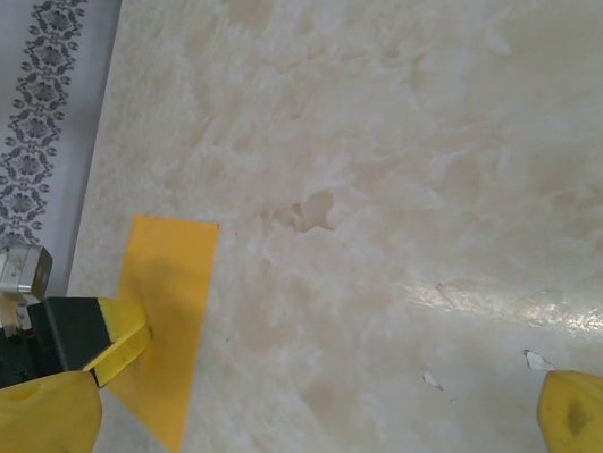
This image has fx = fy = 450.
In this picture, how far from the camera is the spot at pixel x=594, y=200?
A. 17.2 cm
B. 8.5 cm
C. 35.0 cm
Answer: A.
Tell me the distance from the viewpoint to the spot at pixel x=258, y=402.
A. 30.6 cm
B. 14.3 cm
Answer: A.
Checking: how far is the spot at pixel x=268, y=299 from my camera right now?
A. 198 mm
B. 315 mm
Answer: B.
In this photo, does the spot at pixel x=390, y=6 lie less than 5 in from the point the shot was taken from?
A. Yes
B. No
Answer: B.
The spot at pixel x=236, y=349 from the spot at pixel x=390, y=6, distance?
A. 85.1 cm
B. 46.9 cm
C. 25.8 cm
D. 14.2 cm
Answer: C.
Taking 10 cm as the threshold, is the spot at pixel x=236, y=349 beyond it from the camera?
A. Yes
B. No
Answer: A.
